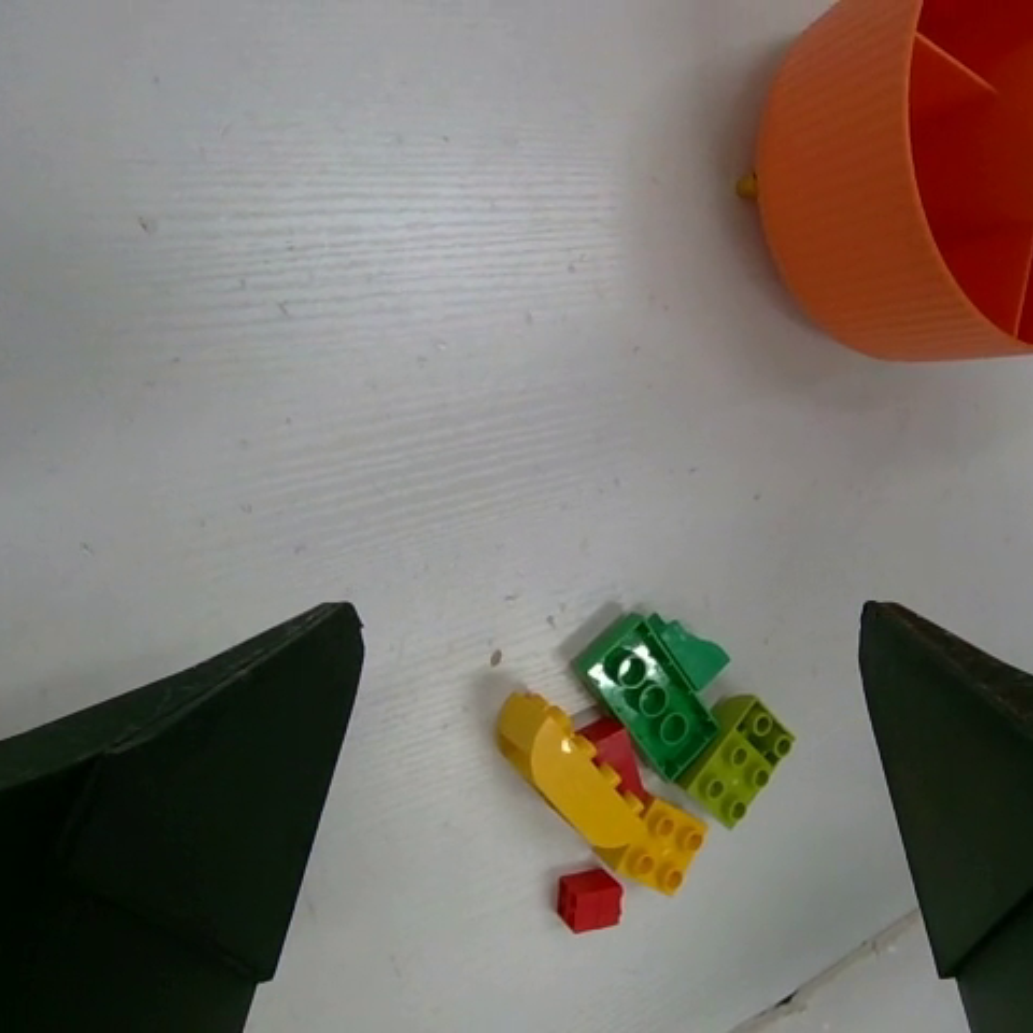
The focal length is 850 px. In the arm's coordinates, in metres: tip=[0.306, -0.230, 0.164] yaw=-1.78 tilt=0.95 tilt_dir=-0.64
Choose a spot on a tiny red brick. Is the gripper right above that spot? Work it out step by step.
Tiny red brick: pixel (590, 894)
Going straight down, the gripper lands at: (392, 555)
Gap right in the picture ≈ 0.068 m
Gap up in the picture ≈ -0.132 m
Picture right, in the arm's axes = (cos(yaw), sin(yaw)) = (cos(-1.78), sin(-1.78)) = (-0.208, -0.978)
Picture up, in the arm's axes = (-sin(yaw), cos(yaw)) = (0.978, -0.208)
Move = gap right * picture right + gap up * picture up = 0.068 * (-0.208, -0.978) + (-0.132) * (0.978, -0.208) = (-0.143, -0.039) m
Target = tip + move = (0.306, -0.230) + (-0.143, -0.039) = (0.163, -0.269) m
Length of the move = sqrt((-0.143)^2 + (-0.039)^2) = 0.148 m
Lined up (within 0.02 m)? 0.148 >= 0.02, so no
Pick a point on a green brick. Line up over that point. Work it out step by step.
Green brick: pixel (646, 668)
Going straight down, the gripper lands at: (392, 555)
Gap right in the picture ≈ 0.092 m
Gap up in the picture ≈ -0.048 m
Picture right, in the arm's axes = (cos(yaw), sin(yaw)) = (cos(-1.78), sin(-1.78)) = (-0.208, -0.978)
Picture up, in the arm's axes = (-sin(yaw), cos(yaw)) = (0.978, -0.208)
Move = gap right * picture right + gap up * picture up = 0.092 * (-0.208, -0.978) + (-0.048) * (0.978, -0.208) = (-0.066, -0.080) m
Target = tip + move = (0.306, -0.230) + (-0.066, -0.080) = (0.240, -0.310) m
Length of the move = sqrt((-0.066)^2 + (-0.080)^2) = 0.104 m
Lined up before moving (within 0.02 m)? 0.104 >= 0.02, so no
